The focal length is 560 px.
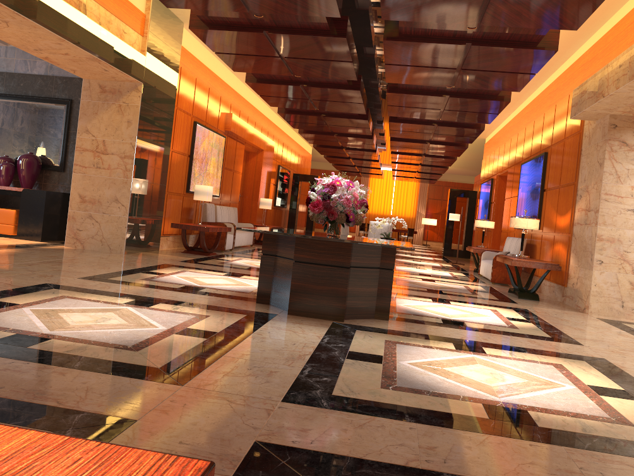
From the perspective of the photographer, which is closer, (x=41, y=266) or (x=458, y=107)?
(x=41, y=266)

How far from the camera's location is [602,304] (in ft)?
25.1

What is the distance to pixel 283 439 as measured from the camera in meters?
2.31

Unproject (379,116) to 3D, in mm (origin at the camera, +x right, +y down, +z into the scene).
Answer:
(1894, -3693, 16904)

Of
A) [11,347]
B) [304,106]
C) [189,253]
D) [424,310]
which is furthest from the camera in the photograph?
[304,106]

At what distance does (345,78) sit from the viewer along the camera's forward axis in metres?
9.27

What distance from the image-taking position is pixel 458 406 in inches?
119

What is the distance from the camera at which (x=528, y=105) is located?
12569mm

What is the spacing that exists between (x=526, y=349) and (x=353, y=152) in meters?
15.1

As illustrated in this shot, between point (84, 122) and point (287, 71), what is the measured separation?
3.39m

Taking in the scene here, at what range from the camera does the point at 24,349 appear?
3.17 meters

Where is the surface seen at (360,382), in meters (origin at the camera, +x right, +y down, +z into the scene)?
(0.25, 0.83, 3.26)

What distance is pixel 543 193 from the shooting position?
1044 cm

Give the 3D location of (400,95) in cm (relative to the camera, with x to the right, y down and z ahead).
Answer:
(152, -259, 1012)

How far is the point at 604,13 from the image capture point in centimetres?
773

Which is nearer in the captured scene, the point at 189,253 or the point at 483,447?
the point at 483,447

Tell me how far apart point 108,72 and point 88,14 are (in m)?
1.12

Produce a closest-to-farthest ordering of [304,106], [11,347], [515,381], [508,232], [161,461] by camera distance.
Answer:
[161,461]
[11,347]
[515,381]
[304,106]
[508,232]

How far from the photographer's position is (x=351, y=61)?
27.3ft

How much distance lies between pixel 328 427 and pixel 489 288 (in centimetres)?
791

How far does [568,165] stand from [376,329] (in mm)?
5779

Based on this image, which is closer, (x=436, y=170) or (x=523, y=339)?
(x=523, y=339)

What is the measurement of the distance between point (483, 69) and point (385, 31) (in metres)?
1.72
